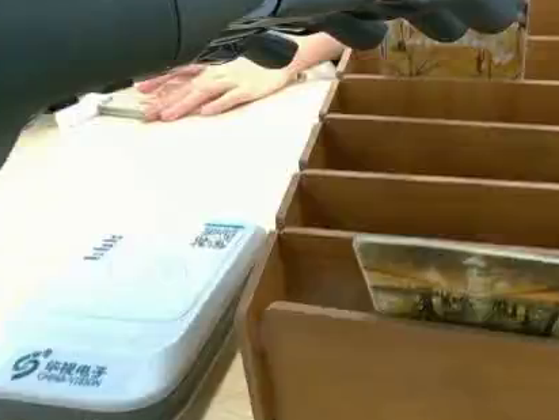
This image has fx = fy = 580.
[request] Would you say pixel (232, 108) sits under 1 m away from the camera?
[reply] yep
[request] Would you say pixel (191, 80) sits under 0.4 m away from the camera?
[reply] nope
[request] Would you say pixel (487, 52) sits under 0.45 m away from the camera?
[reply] yep
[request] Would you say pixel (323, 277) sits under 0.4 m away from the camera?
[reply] yep
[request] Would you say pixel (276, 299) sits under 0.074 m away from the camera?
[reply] nope
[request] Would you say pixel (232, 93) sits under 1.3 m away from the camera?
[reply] yep
